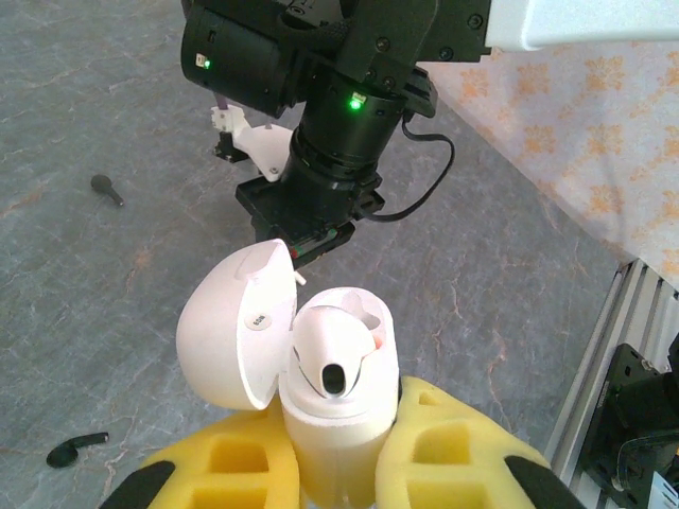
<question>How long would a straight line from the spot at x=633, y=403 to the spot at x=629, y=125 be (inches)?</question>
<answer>15.7 inches</answer>
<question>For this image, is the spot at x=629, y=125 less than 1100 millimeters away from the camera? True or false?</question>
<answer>True</answer>
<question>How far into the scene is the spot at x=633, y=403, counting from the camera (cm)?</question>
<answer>42.6 centimeters</answer>
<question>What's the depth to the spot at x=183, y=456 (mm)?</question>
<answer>64 millimeters</answer>
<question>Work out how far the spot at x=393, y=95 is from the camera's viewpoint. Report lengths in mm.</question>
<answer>223 millimeters</answer>
